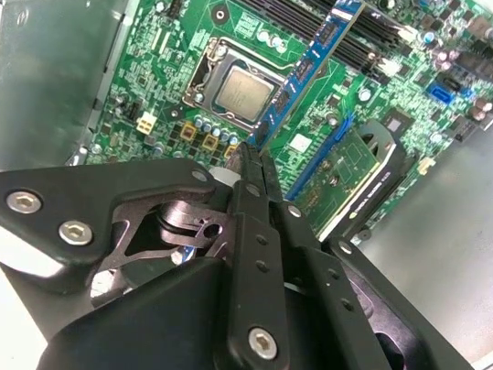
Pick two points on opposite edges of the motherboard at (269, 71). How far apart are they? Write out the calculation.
Physical size ~ 24.8 cm
Opposite edges: (131, 26), (468, 137)
Size in the image = sqrt((468 - 131)**2 + (137 - 26)**2) = 355 px
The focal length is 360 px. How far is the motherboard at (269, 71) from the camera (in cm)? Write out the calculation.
Distance from the camera = focal length * physical size / size in the image = 360 * 24.8 / 355 = 25.1 cm
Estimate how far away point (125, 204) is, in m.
0.092
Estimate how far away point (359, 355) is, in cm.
7.2
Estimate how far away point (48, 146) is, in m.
0.213
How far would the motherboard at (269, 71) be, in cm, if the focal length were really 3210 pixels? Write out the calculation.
Distance from the camera = focal length * physical size / size in the image = 3210 * 24.8 / 355 = 224.2 cm
